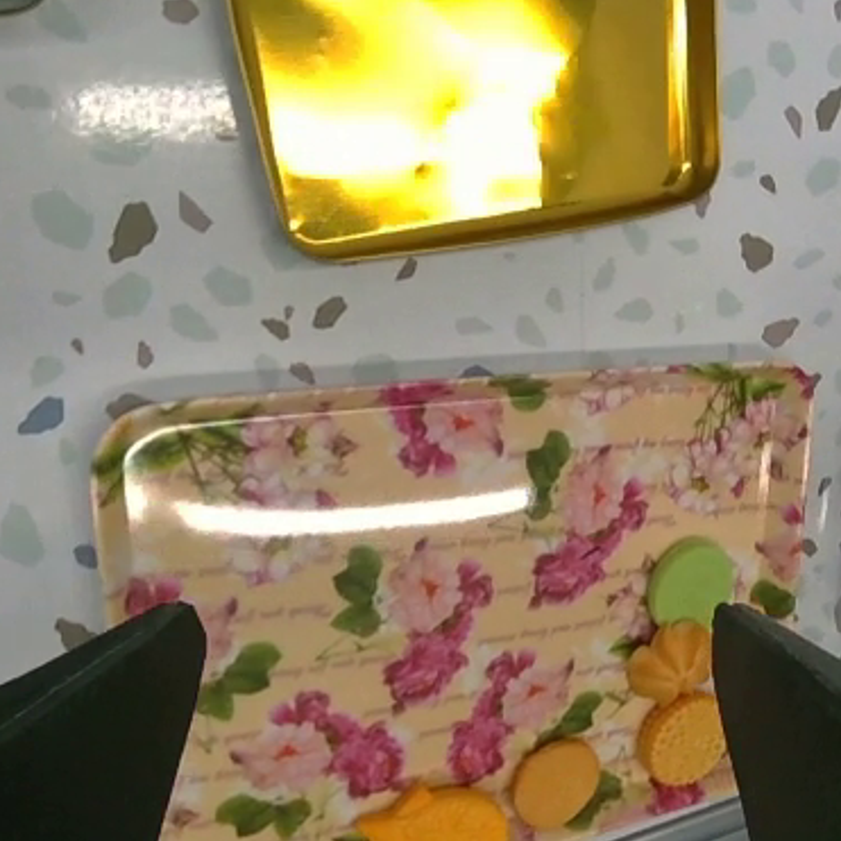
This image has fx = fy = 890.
Query: is the tray located at (540, 107) left of the jaws
Result: no
Query: How far must you still advance to be level with the tray located at (540, 107)? I need it in inches. No need to be exact. Leave out the unit.
Result: 9
